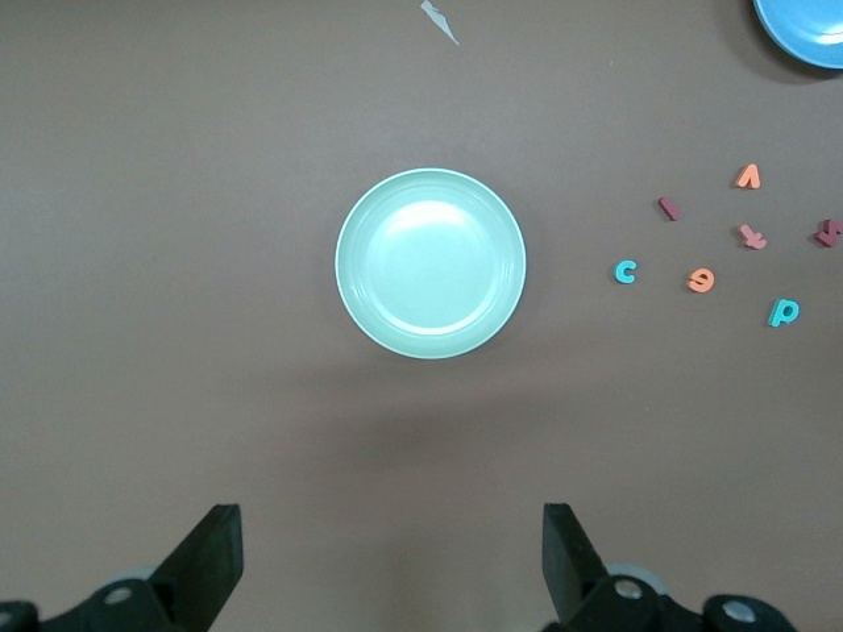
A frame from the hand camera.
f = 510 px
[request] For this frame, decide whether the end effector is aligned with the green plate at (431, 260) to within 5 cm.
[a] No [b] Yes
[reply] a
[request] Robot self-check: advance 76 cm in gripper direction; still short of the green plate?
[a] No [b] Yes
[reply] a
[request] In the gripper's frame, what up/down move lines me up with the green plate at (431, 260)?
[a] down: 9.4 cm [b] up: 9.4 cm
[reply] b
